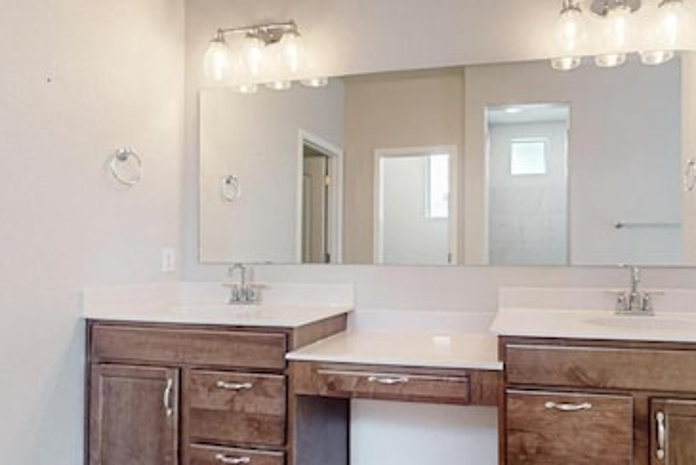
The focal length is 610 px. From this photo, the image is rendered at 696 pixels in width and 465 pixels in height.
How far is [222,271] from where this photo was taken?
9.98 ft

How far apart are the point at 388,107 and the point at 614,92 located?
97 cm

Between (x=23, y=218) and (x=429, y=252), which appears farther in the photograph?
(x=429, y=252)

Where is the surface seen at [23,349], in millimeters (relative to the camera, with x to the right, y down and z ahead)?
(-1149, 418, 2183)

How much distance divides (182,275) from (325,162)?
93 centimetres

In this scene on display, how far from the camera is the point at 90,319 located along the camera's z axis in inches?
97.1

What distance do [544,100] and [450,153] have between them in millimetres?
449

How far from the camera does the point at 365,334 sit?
2741 mm

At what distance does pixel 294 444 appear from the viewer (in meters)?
2.23

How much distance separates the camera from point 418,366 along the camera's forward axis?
213cm

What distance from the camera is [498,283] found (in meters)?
2.64

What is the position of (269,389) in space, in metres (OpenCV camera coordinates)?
(-0.29, 0.58, 2.26)

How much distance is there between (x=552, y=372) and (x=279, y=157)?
1.62 meters

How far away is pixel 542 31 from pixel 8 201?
219 cm

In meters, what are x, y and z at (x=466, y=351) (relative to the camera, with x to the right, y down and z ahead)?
(0.45, 0.45, 2.29)

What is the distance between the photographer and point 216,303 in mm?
2967

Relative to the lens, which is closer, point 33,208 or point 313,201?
point 33,208

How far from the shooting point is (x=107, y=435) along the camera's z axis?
2426mm

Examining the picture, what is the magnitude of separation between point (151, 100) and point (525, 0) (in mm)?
1736

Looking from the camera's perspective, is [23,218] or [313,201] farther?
[313,201]

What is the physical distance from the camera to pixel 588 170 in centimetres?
255
